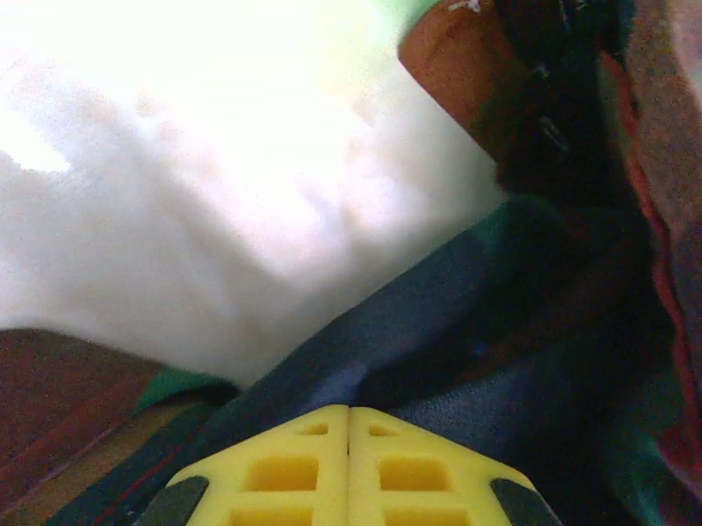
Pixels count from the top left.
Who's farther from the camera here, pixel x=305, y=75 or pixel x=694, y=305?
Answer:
pixel x=305, y=75
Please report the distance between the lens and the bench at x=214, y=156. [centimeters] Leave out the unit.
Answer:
11.6
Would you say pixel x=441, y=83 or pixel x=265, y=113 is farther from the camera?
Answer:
pixel x=441, y=83
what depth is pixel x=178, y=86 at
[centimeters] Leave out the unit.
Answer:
11.0
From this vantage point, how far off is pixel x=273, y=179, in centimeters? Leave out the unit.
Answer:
12.3
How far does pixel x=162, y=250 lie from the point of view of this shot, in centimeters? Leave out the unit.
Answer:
11.3
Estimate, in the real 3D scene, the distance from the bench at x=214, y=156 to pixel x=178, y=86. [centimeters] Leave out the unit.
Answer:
1.8
